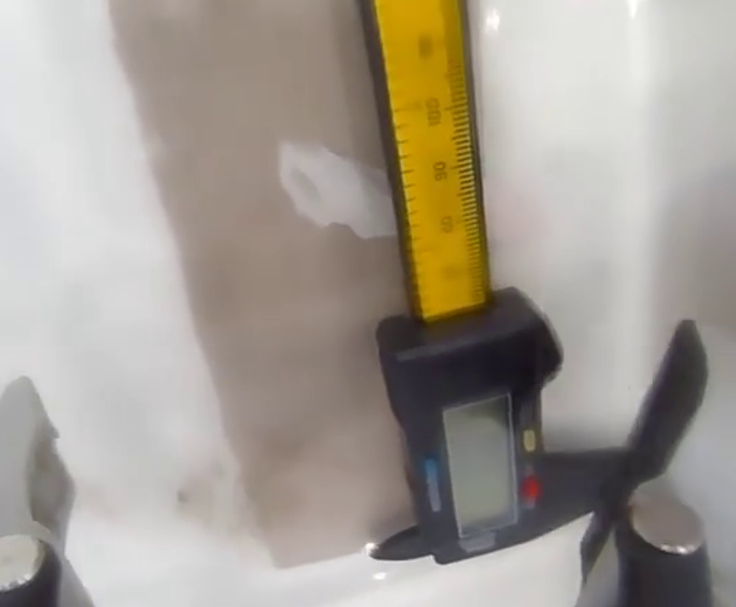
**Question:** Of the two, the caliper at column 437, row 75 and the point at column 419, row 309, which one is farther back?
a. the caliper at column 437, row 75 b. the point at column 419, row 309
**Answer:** b.

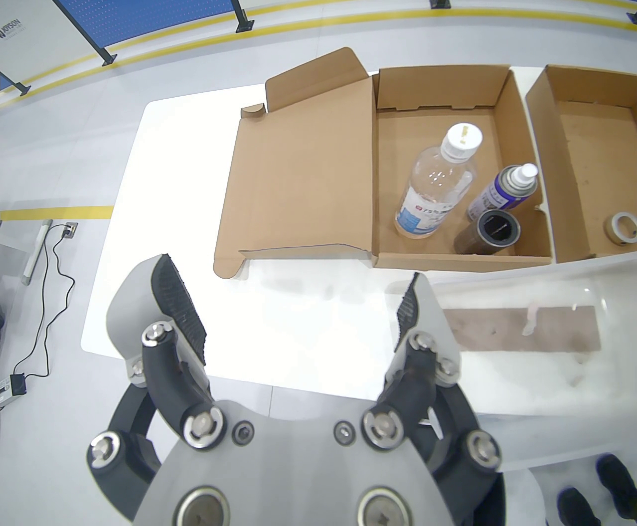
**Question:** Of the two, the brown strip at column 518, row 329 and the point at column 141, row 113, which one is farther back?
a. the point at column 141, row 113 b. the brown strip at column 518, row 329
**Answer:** a.

